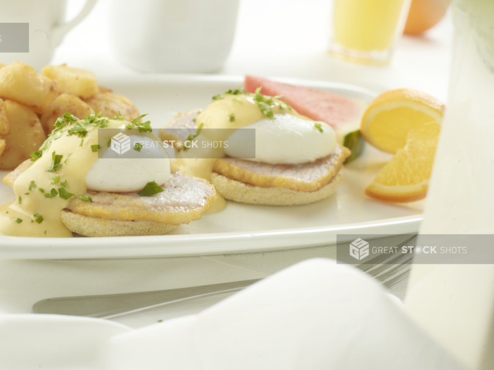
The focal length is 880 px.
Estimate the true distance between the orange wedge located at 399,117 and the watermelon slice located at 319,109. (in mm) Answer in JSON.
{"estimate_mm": 64}
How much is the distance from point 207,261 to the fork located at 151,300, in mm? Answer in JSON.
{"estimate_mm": 42}
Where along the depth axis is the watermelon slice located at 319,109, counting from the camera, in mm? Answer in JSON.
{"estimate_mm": 619}
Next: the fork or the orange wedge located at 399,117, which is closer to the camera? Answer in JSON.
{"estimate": "fork"}
